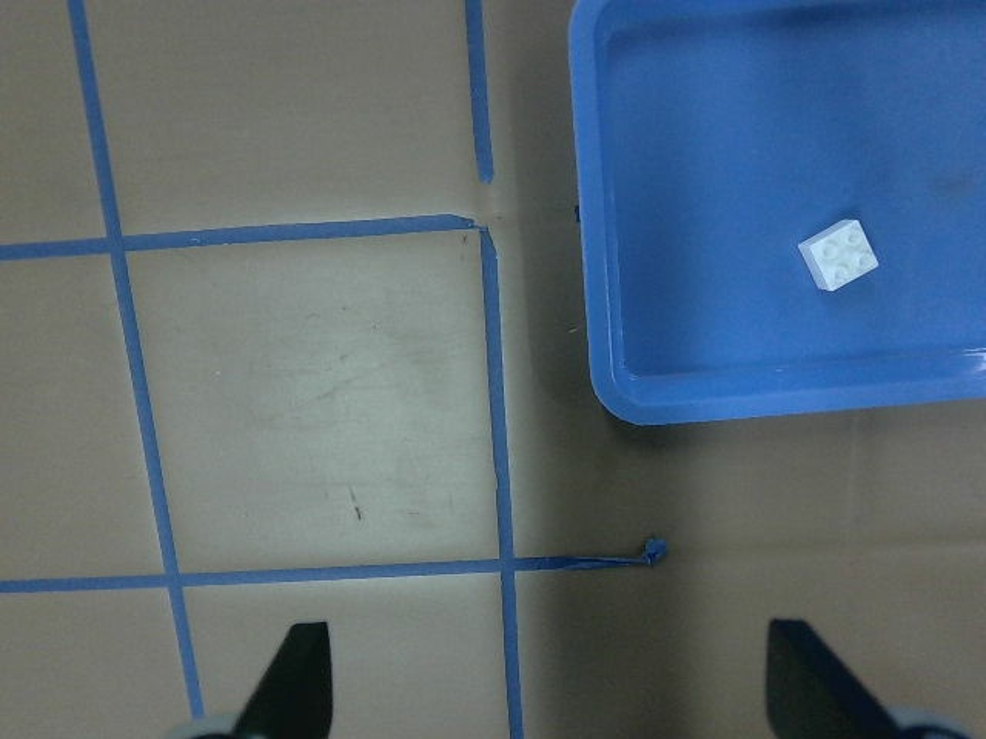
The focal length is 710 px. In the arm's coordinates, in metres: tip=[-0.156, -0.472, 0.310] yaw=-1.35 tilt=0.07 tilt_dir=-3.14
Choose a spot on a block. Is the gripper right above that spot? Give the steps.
Block: pixel (837, 254)
Where the gripper would land: (526, 371)
Error right in the image ≈ 0.189 m
Error up in the image ≈ 0.073 m
Image right, in the arm's axes = (cos(yaw), sin(yaw)) = (cos(-1.35), sin(-1.35)) = (0.219, -0.976)
Image up, in the arm's axes = (-sin(yaw), cos(yaw)) = (0.976, 0.219)
Move = error right · image right + error up · image up = 0.189 · (0.219, -0.976) + 0.073 · (0.976, 0.219) = (0.113, -0.168) m
Target = tip + move = (-0.156, -0.472) + (0.113, -0.168) = (-0.043, -0.640) m
Distance to move = √(0.113² + (-0.168)²) = 0.202 m
Lined up (within 0.02 m)? 0.202 ≥ 0.02, so no
